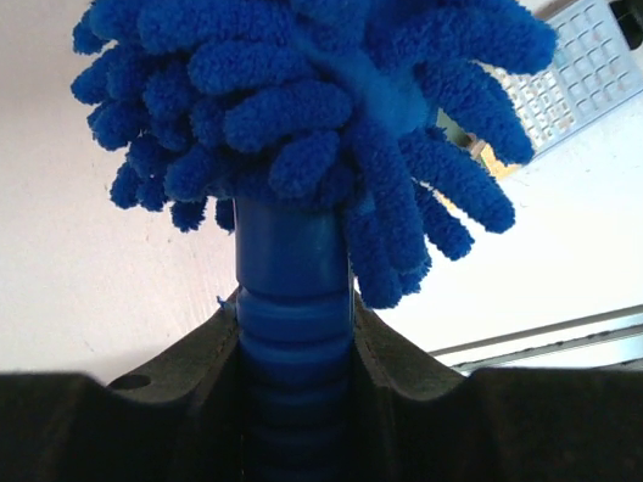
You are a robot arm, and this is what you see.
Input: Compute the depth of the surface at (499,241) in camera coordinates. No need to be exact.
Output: ~0.37 m
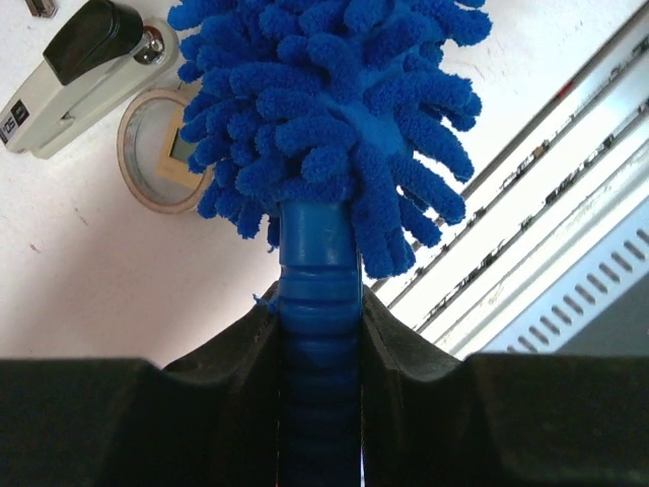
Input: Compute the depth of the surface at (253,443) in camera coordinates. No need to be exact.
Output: ~0.08 m
